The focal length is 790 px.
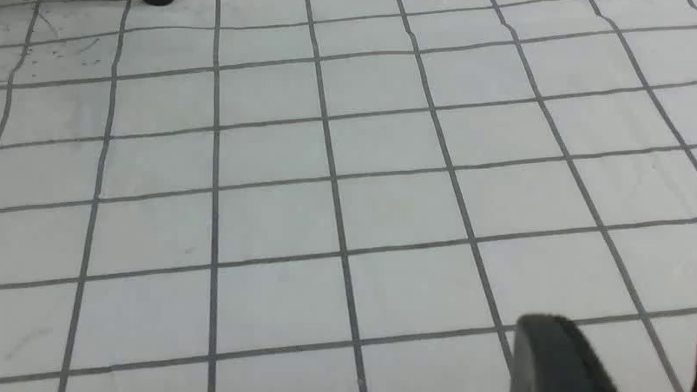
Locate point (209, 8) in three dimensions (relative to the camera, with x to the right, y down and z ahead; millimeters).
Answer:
(-73, -99, 412)

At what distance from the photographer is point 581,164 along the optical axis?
0.320m

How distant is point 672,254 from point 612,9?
0.534ft

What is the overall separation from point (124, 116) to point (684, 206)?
23.5cm

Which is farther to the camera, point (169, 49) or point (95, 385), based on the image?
point (169, 49)

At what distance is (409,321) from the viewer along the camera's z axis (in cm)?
26.6

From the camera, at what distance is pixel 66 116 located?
0.349m

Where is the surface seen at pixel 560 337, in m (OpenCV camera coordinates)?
(0.027, 0.018, 0.103)

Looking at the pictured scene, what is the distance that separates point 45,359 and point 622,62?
27.6 cm

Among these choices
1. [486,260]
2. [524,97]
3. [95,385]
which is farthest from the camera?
[524,97]

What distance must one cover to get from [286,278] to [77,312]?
2.89 inches

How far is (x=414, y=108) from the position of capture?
347mm

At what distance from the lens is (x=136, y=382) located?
0.252m

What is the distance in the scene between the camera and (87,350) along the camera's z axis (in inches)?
10.28

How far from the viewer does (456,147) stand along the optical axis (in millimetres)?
328

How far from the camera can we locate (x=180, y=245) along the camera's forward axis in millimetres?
293

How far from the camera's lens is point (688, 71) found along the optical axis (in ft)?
1.184

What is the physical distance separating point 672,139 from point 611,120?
0.025m

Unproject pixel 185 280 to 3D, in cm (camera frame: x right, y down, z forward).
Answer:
(-5.9, 3.0, 28.1)

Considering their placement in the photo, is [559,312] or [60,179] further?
[60,179]

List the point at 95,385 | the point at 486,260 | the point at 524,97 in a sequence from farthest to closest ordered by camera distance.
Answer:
the point at 524,97
the point at 486,260
the point at 95,385

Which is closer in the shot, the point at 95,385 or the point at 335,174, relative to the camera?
the point at 95,385

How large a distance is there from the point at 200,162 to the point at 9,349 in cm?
10.5
